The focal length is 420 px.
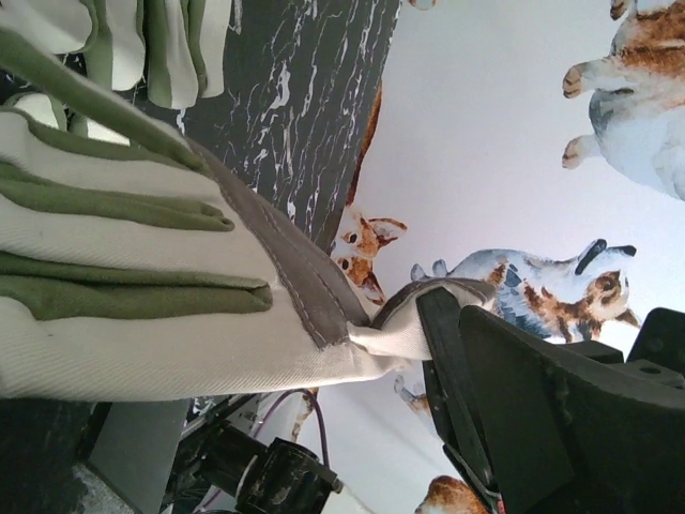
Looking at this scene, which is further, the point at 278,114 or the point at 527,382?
the point at 278,114

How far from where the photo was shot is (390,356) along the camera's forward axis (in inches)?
7.04

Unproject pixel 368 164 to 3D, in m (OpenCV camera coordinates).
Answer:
(0.057, -0.161, 0.701)

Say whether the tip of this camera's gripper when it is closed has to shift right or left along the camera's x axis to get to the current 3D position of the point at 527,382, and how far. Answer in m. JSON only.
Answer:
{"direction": "right", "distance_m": 0.046}

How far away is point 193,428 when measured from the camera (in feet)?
1.472

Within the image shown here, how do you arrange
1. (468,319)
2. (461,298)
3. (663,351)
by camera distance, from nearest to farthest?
(468,319) → (461,298) → (663,351)

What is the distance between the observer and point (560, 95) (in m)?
0.591

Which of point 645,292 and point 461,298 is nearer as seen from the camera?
point 461,298

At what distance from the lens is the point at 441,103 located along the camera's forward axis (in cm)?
65.0

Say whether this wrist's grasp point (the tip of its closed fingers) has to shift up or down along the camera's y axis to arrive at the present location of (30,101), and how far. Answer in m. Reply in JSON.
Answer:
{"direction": "up", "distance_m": 0.086}

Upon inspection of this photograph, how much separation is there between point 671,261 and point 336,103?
1.635 feet

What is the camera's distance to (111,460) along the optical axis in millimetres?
88

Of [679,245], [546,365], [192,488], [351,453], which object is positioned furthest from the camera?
[351,453]

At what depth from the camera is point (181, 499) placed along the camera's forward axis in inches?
18.78

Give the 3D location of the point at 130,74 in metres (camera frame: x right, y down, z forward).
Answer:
(-0.109, -0.100, 0.222)

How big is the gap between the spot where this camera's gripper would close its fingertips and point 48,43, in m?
0.173

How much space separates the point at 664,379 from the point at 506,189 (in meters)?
0.495

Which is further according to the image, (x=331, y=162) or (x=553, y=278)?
(x=553, y=278)

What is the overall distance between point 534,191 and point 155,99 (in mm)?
545

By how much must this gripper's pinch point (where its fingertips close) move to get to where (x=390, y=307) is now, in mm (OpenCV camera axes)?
(24, 1, 29)

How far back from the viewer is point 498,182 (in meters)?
0.633

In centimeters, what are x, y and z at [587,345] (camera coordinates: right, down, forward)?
(13.6, 4.5, 22.3)

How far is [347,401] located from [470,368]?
656 millimetres

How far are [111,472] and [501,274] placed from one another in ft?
2.080

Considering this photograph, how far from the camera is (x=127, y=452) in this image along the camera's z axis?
94 mm

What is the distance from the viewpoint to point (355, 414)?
0.755 metres

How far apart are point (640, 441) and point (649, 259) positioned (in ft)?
2.115
